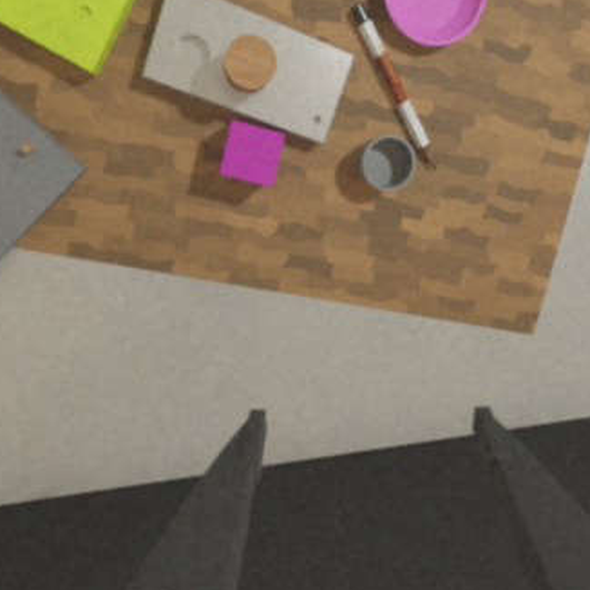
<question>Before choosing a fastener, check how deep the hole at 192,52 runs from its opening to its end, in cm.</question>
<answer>0.7</answer>
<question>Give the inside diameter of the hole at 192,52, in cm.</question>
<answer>2.2</answer>
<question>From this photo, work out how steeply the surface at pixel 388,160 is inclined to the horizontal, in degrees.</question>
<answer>0</answer>
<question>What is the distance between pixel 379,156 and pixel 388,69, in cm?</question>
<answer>6.3</answer>
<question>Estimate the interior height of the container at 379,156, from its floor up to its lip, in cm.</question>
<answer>2.0</answer>
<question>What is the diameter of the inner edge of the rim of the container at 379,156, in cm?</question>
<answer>3.6</answer>
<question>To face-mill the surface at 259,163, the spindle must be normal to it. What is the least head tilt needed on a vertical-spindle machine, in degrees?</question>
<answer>0</answer>
